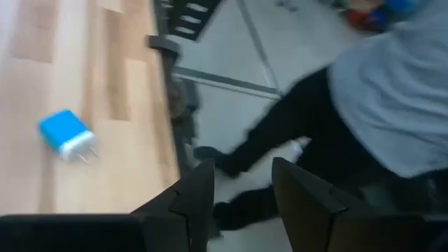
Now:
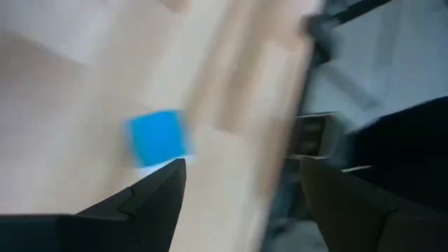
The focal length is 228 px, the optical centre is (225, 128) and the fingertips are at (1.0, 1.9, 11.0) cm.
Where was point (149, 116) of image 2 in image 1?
[55, 116]
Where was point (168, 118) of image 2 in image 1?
[68, 113]
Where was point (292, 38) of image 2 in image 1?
[144, 51]
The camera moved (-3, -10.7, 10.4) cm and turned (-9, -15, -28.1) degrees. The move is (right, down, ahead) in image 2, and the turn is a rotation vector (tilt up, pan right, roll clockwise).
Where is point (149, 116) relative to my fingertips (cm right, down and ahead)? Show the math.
Same point in image 1: (55, 116)
Lens distortion: small
Corrected for the turn = (55, 116) rotated by (9, 15, 28.1) degrees = (158, 26)
Shift in y = 26 − 116 = -90 px
Pixels from centre = 26 − 128 = -102 px
Depth = (focal length × move down − pixels from centre × move ahead) ÷ shift = (228 × (-10.7) − (-102) × 10.4) ÷ (-90) = (-2439.6 − (-1060.8)) ÷ (-90) = -1378.8 ÷ (-90) = 15.3 cm
Right of the camera = (x − centre x) × depth ÷ focal length = (149 − 225) × 15.3 ÷ 228 = -5.1 cm
Down from the camera = (y − centre y) × depth ÷ focal length = (116 − 128) × 15.3 ÷ 228 = -0.8 cm
From the fingertips = (right, down, depth) − fingertips = (-5.1, -0.8, 15.3) − (1.0, 1.9, 11.0) = (-6.1, -2.7, 4.3) cm
Between the fingers? no
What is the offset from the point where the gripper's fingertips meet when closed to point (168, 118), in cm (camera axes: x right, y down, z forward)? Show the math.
Same point in image 1: (68, 113)
Lens distortion: small
Corrected for the turn = (68, 113) rotated by (9, 15, 28.1) degrees = (168, 28)
Shift in y = 28 − 118 = -90 px
Pixels from centre = 28 − 128 = -100 px
Depth = (focal length × move down − pixels from centre × move ahead) ÷ shift = (228 × (-10.7) − (-100) × 10.4) ÷ (-90) = (-2439.6 − (-1040)) ÷ (-90) = -1399.6 ÷ (-90) = 15.6 cm
Right of the camera = (x − centre x) × depth ÷ focal length = (168 − 225) × 15.6 ÷ 228 = -3.9 cm
Down from the camera = (y − centre y) × depth ÷ focal length = (118 − 128) × 15.6 ÷ 228 = -0.7 cm
From the fingertips = (right, down, depth) − fingertips = (-3.9, -0.7, 15.6) − (1.0, 1.9, 11.0) = (-4.9, -2.6, 4.6) cm
Between the fingers? no
